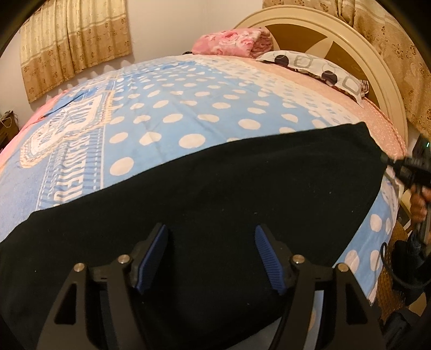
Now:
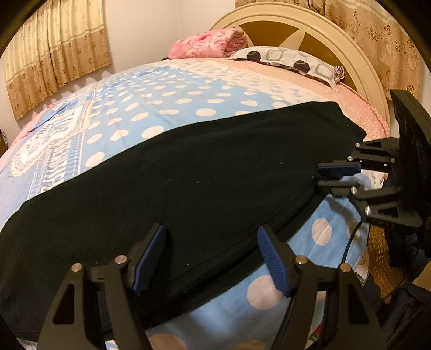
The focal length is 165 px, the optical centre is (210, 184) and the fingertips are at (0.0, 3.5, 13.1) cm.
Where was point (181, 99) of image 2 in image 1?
[218, 103]
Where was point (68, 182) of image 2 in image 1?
[92, 196]
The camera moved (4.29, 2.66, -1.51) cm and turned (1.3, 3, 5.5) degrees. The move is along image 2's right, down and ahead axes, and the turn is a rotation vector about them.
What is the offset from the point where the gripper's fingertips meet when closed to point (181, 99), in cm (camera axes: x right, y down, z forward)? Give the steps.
In image 1: (218, 103)
Lens distortion: too large to triangulate
Estimated depth ≈ 28.6 cm
Right of the camera ≈ -5.6 cm
Down from the camera ≈ -16.4 cm
Offset = (right, down, depth) - fingertips = (-5.6, -16.4, 28.6) - (0.0, 3.5, 13.1) = (-5.6, -19.9, 15.5) cm
Would closing now pinch that exact spot? no
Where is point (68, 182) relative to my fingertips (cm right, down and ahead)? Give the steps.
In image 1: (92, 196)
Lens distortion: too large to triangulate
Estimated depth ≈ 12.9 cm
Right of the camera ≈ -15.3 cm
Down from the camera ≈ -0.2 cm
Offset = (right, down, depth) - fingertips = (-15.3, -0.2, 12.9) - (0.0, 3.5, 13.1) = (-15.3, -3.7, -0.2) cm
Would closing now pinch that exact spot? no
